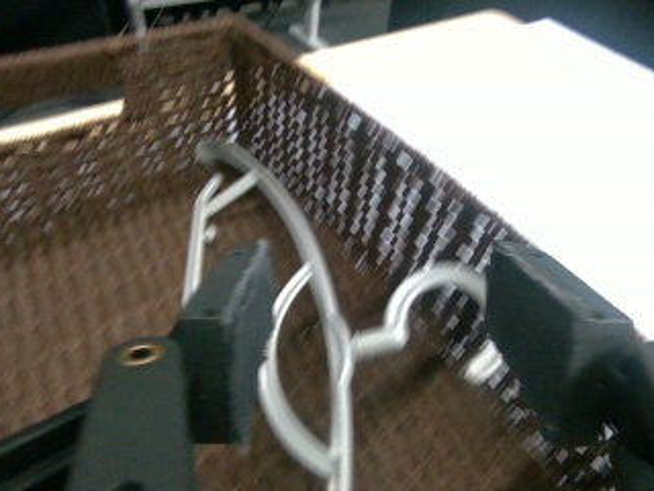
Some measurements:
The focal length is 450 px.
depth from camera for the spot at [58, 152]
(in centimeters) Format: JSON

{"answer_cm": 30.9}

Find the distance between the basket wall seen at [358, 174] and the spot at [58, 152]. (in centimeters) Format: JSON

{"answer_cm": 20.7}

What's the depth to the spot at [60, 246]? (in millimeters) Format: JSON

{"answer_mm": 325}

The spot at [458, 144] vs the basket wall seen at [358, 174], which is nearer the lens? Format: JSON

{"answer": "basket wall seen at [358, 174]"}

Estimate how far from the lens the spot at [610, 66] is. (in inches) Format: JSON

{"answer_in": 24.9}

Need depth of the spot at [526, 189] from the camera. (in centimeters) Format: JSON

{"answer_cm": 42.6}

